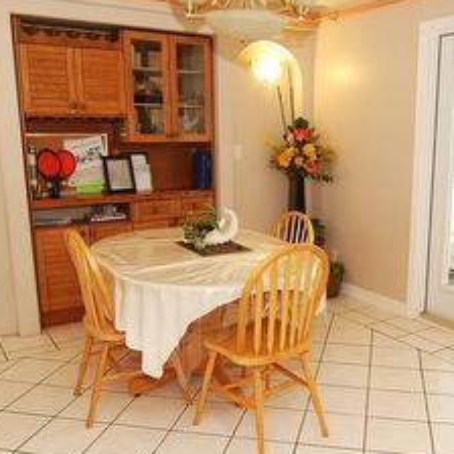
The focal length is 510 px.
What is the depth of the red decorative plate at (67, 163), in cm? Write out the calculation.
Edge pixels: (64, 148), (68, 178)
Real size ≈ 22.0 cm
Apparent size = sqrt((68 - 64)^2 + (178 - 148)^2) = 30 px
Depth = focal length * real size / apparent size = 510 * 22.0 / 30 = 374.0 cm
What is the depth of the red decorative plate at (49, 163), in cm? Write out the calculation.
Edge pixels: (48, 148), (48, 179)
Real size ≈ 21.7 cm
Apparent size = 179 - 148 = 31 px
Depth = focal length * real size / apparent size = 510 * 21.7 / 31 = 357.0 cm
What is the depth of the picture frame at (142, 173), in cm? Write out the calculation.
Edge pixels: (138, 153), (145, 193)
Real size ≈ 32.4 cm
Apparent size = sqrt((145 - 138)^2 + (193 - 153)^2) = 41 px
Depth = focal length * real size / apparent size = 510 * 32.4 / 41 = 403.0 cm
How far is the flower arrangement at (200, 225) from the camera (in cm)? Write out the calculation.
Edge pixels: (200, 207), (200, 250)
Real size ≈ 23.6 cm
Apparent size = 250 - 207 = 43 px
Depth = focal length * real size / apparent size = 510 * 23.6 / 43 = 279.9 cm
